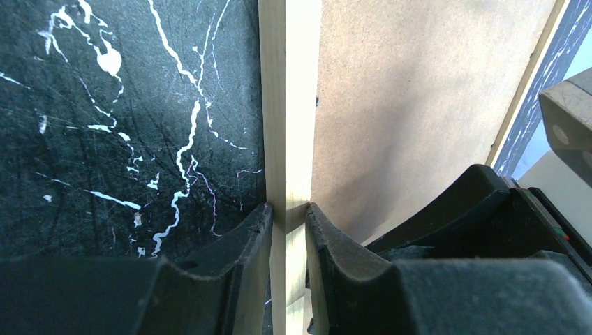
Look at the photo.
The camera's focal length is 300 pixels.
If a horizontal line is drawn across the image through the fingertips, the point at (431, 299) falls below it.
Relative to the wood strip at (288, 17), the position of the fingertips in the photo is lower.
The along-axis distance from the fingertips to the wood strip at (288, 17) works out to 0.019 m.
